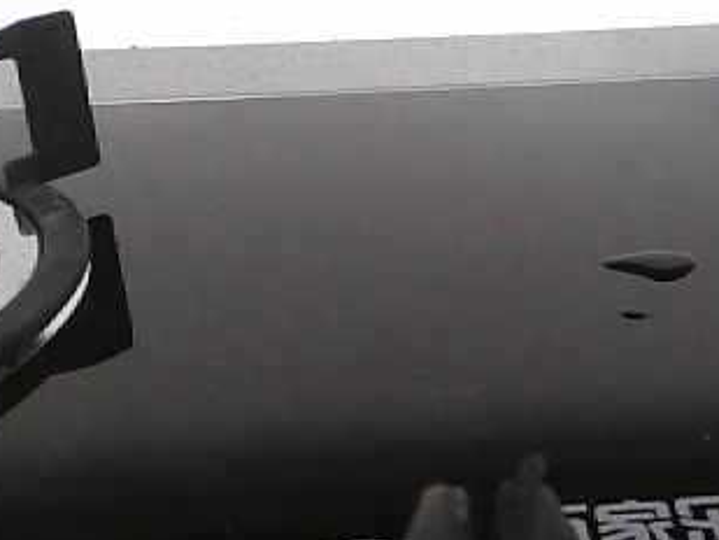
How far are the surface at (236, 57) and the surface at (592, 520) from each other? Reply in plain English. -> Roughly 359 millimeters in a straight line.
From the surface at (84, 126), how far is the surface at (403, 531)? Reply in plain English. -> The distance is about 204 millimeters.
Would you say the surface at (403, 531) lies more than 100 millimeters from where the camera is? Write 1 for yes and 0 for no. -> 1
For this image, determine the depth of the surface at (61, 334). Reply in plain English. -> 314 millimeters from the camera.
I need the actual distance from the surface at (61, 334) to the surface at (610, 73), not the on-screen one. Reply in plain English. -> Around 270 millimeters.
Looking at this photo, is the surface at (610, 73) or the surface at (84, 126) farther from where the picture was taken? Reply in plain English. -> The surface at (610, 73) is further.
